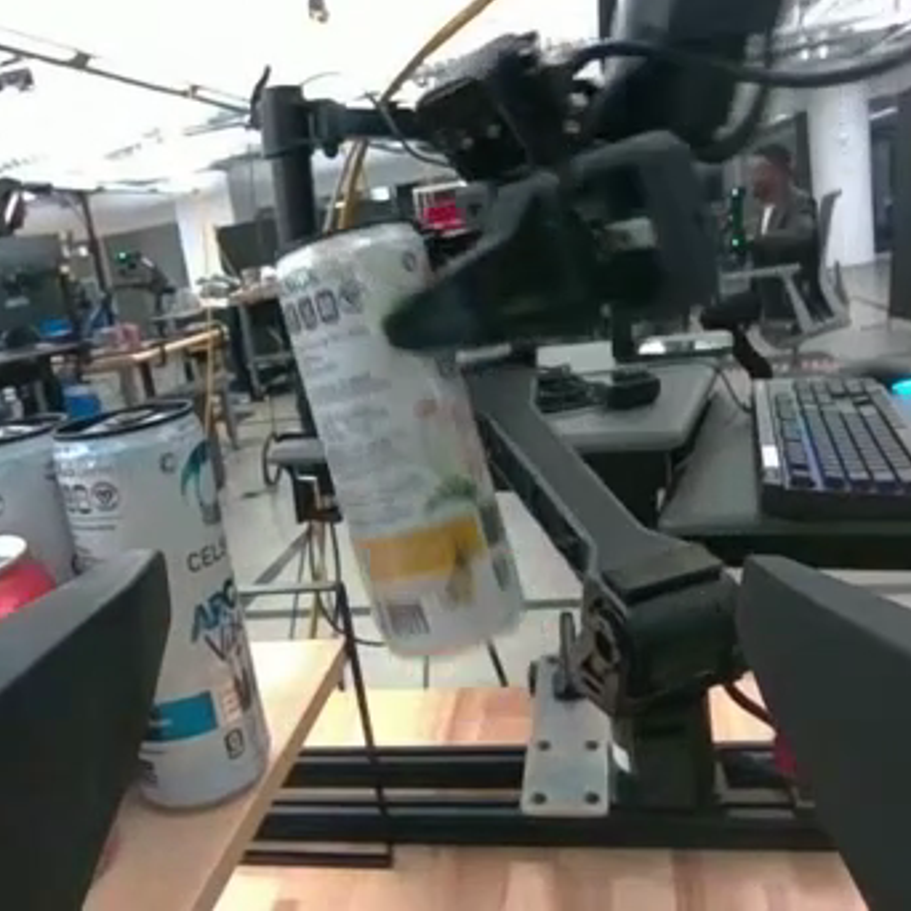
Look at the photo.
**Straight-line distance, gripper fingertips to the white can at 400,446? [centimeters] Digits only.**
19

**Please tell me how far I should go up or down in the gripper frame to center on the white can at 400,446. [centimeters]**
5 down

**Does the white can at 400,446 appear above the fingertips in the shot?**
yes

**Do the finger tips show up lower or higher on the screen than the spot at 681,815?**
higher

